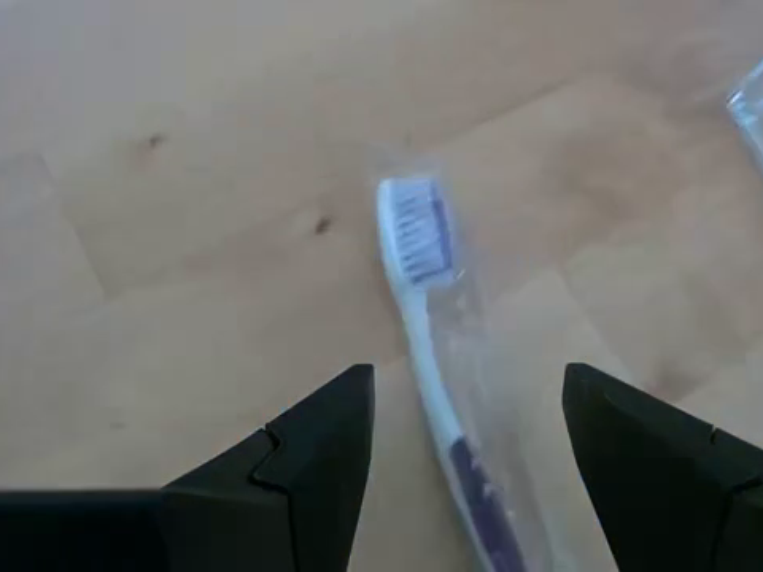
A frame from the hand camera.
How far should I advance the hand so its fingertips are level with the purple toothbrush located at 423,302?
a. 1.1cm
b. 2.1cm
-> b
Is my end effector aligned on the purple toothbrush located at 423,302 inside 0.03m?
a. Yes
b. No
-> a
